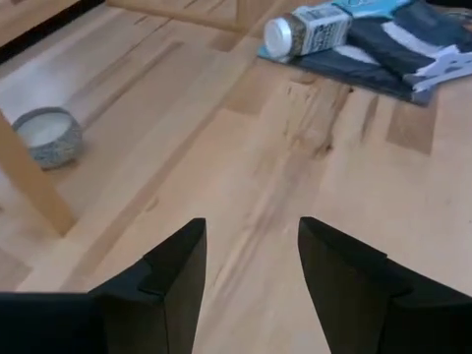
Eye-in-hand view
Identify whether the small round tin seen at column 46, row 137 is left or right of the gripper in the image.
Left.
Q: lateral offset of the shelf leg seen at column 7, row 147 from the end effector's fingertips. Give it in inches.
Left 5 inches.
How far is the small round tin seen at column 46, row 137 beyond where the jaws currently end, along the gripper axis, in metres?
Roughly 0.20 metres.
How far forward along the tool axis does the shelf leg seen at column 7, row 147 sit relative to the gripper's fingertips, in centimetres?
Roughly 9 centimetres.
